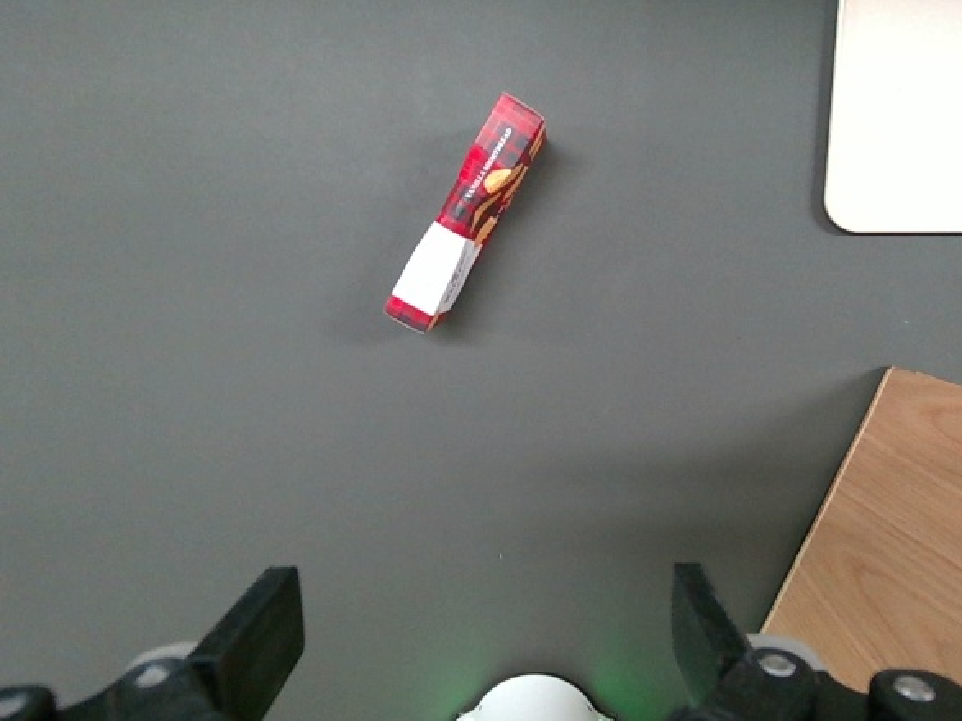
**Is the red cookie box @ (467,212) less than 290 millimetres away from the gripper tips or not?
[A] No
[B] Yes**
A

